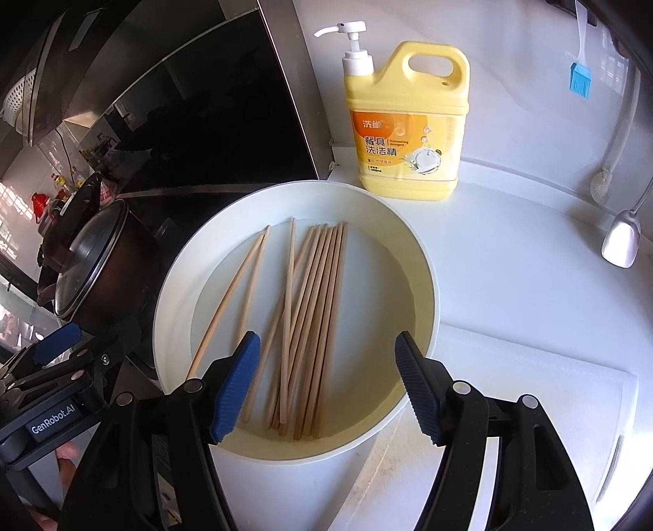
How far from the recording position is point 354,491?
0.171 meters

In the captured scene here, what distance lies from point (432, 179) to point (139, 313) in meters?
0.418

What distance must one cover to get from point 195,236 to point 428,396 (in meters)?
0.297

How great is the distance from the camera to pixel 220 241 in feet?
0.999

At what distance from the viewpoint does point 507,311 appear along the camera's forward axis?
9.02 inches

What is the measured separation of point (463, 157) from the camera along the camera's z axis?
1.017 ft

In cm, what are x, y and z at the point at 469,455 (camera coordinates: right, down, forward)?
(3.6, 4.5, 4.5)

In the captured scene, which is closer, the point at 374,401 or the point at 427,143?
the point at 374,401

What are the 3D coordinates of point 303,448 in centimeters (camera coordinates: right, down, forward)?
(-2.0, 13.9, 17.2)

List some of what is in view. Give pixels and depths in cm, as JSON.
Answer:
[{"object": "round white basin", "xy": [429, 294], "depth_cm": 19.5}, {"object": "tabletop", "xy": [510, 286], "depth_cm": 24.2}, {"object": "dozen plain wooden chopsticks", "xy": [310, 323], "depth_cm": 24.8}]

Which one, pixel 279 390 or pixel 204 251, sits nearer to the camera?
pixel 279 390

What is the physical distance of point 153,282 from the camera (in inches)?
10.75

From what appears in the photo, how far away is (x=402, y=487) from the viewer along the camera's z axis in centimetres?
16.4

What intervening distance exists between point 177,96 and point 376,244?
38.3 cm

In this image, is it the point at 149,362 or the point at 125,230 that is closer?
the point at 125,230

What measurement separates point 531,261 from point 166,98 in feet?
1.965

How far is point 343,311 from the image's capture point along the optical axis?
0.251 m

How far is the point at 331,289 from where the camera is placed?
260 mm
